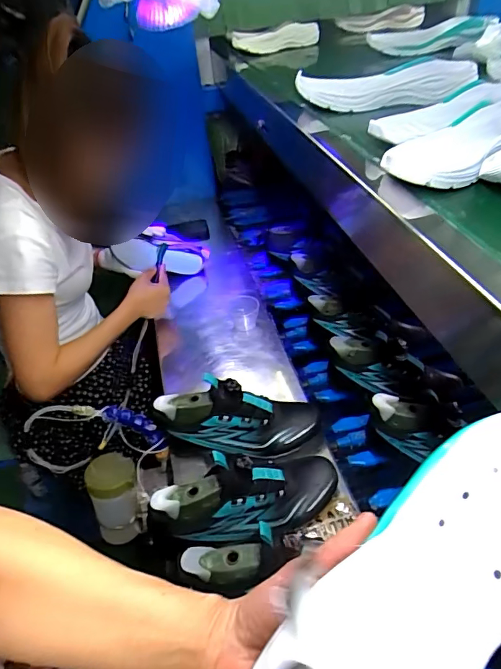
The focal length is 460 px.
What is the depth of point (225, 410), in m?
0.628
